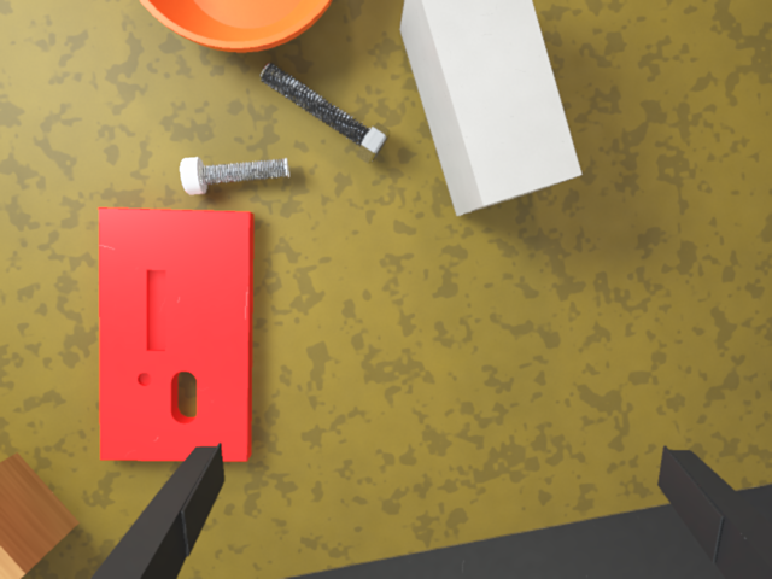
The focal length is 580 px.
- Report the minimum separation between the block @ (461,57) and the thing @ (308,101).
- 2 centimetres
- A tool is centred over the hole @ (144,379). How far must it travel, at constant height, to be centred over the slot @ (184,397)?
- 2 centimetres
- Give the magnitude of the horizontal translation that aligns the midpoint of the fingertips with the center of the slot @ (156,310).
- 13 centimetres
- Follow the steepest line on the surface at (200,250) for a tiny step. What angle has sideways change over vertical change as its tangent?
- 90°
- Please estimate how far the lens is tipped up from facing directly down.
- 4°
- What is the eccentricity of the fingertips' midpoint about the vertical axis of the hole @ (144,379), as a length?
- 14 centimetres
